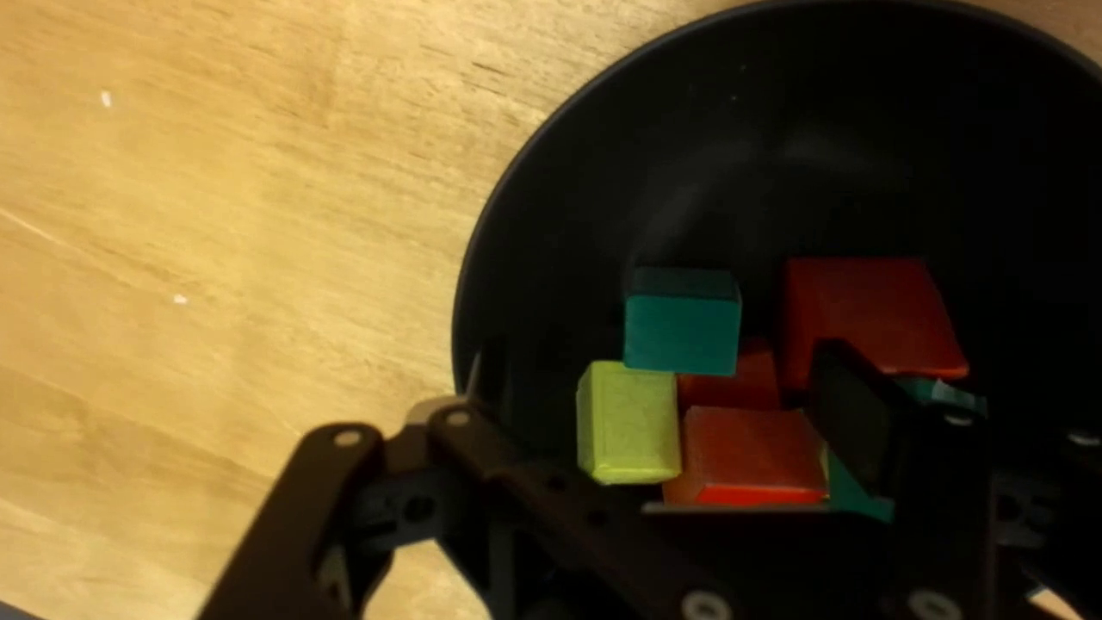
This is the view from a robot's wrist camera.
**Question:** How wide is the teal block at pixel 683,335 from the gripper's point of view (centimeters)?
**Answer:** I'd estimate 3.4 cm.

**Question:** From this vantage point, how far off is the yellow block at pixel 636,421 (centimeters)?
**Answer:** Maybe 19.0 cm.

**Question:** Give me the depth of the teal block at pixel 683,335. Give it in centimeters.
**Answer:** Estimated at 18.9 cm.

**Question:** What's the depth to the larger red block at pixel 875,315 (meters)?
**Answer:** That's 0.178 m.

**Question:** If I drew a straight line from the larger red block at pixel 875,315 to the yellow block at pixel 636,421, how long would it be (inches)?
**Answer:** Estimated: 2.9 in.

